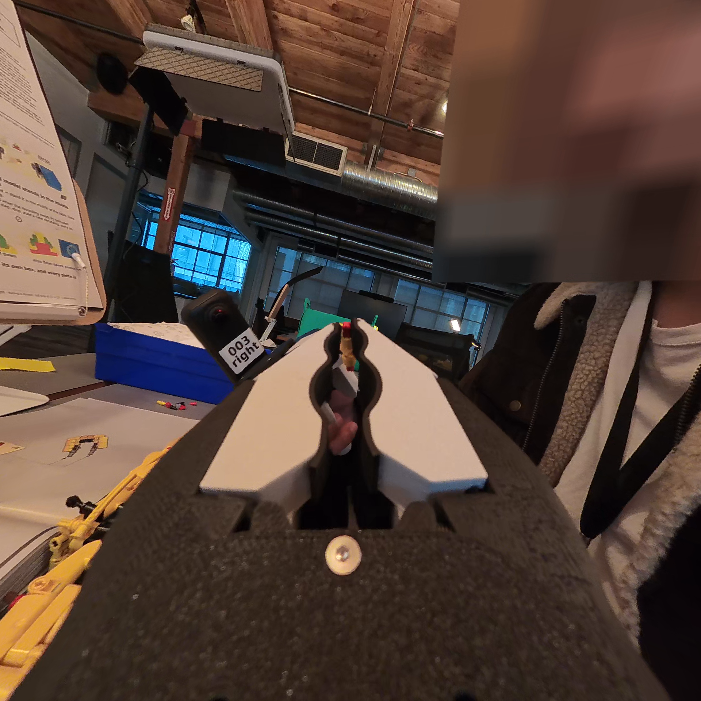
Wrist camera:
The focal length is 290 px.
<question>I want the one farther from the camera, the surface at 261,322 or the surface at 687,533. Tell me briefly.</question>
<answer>The surface at 261,322 is farther.</answer>
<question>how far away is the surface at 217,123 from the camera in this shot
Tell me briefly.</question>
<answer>The camera is 30.4 inches from the surface at 217,123.</answer>
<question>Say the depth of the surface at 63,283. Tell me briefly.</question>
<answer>Close to 15.4 inches.</answer>
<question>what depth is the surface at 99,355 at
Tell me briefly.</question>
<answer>Roughly 21.0 inches from the viewpoint.</answer>
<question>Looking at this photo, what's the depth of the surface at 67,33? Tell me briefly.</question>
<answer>About 126.4 inches.</answer>
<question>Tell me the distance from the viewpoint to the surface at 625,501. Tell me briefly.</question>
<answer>The camera is 9.2 inches from the surface at 625,501.</answer>
